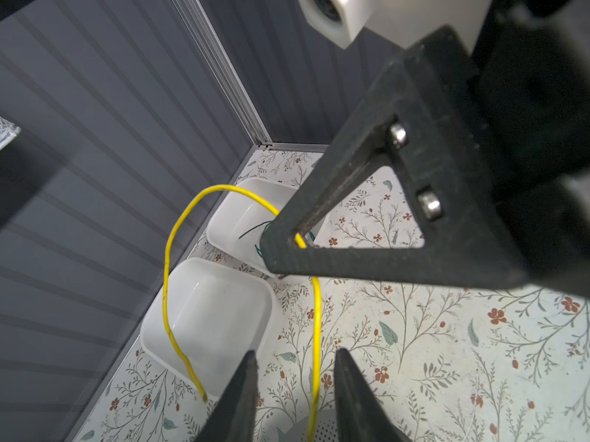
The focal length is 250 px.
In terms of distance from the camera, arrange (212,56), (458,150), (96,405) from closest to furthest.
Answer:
1. (458,150)
2. (96,405)
3. (212,56)

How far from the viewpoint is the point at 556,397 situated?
0.871 feet

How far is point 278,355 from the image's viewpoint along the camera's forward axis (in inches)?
15.43

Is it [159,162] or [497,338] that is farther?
[159,162]

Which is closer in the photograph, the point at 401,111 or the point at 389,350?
the point at 401,111

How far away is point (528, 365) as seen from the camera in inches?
11.25

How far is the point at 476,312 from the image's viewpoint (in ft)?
1.079

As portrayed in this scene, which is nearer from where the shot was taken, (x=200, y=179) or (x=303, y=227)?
(x=303, y=227)

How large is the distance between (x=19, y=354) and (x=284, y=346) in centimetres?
42.6

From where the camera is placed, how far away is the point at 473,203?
0.061 m

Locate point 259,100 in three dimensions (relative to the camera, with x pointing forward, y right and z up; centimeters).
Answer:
(65.0, -9.3, 29.5)

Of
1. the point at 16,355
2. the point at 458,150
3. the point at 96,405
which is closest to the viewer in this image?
the point at 458,150

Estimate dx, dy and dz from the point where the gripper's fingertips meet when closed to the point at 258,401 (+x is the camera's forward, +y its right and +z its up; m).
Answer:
(0.274, -0.053, -0.199)

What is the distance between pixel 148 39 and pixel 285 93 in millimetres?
288

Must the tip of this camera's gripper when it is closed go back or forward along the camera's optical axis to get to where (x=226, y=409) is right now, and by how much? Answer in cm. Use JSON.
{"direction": "back", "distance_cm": 2.8}

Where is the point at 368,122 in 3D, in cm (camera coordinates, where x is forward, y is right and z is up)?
(7.8, 2.3, 2.9)

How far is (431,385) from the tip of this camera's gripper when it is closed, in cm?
30.6

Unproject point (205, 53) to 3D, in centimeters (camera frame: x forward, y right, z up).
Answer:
(56.9, -20.6, 36.0)

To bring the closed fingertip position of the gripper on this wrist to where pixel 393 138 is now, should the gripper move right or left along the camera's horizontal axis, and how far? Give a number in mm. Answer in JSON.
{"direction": "right", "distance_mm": 30}

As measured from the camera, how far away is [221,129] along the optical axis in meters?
0.651

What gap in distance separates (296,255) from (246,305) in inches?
15.57

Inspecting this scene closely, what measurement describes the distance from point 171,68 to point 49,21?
18.7 centimetres

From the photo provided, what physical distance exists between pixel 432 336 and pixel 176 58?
0.665 meters

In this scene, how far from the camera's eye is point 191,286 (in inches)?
19.84

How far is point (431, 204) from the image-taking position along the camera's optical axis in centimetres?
6.8

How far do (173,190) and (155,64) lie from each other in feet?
0.779

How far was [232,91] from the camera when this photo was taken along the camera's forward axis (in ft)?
2.091
